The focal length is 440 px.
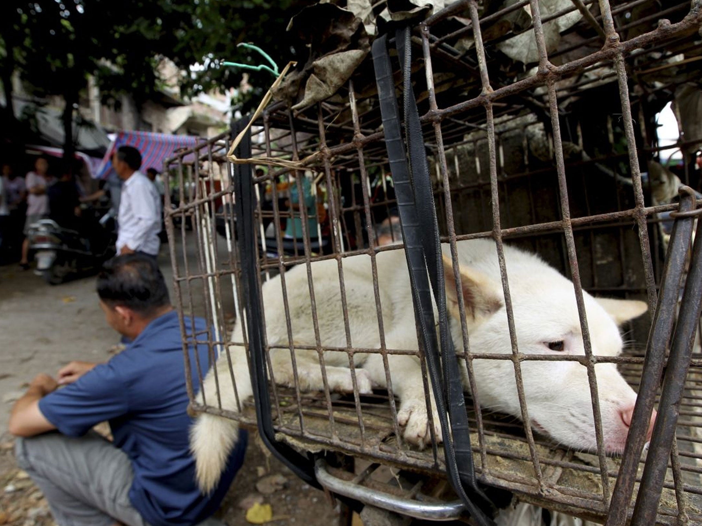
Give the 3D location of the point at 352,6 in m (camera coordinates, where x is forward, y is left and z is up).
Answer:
(1.29, 0.00, 0.76)

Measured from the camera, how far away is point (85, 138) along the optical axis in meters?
14.1

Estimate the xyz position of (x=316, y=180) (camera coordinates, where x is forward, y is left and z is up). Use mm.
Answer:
(2638, 206, 499)

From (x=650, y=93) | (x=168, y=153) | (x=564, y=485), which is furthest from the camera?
(x=168, y=153)

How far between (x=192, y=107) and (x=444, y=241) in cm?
2446

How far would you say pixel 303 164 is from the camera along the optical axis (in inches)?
55.5

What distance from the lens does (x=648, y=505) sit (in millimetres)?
780

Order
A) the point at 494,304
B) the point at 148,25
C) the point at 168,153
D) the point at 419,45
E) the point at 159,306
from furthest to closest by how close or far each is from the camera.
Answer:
the point at 168,153, the point at 148,25, the point at 159,306, the point at 494,304, the point at 419,45

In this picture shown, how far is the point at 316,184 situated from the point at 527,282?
4.51 feet

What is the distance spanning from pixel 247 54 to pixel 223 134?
3561 mm

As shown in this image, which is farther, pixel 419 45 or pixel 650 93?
pixel 650 93

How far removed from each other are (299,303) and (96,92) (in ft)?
64.9

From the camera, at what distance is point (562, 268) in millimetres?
2895

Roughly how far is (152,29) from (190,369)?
5821 millimetres

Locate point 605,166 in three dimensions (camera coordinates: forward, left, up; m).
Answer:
(2.79, -1.62, 0.61)

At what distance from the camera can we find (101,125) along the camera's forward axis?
56.4ft

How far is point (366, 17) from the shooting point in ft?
4.23

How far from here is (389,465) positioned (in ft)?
4.26

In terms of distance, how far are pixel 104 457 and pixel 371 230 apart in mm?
2480

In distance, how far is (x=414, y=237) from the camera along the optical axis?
1.15m

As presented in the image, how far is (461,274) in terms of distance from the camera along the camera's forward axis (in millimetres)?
1551

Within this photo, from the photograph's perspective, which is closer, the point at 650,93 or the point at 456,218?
the point at 650,93

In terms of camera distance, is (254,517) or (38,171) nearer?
(254,517)
